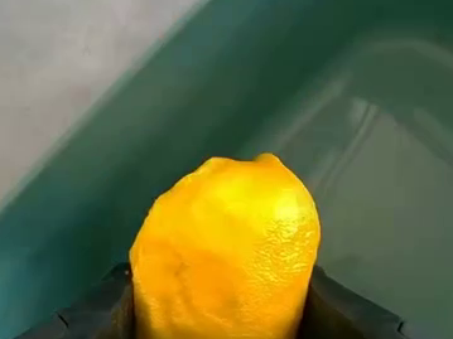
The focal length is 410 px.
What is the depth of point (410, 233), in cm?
14.6
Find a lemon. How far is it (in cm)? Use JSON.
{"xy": [223, 253], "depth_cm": 8.0}
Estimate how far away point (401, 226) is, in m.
0.147
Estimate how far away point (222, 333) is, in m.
0.080
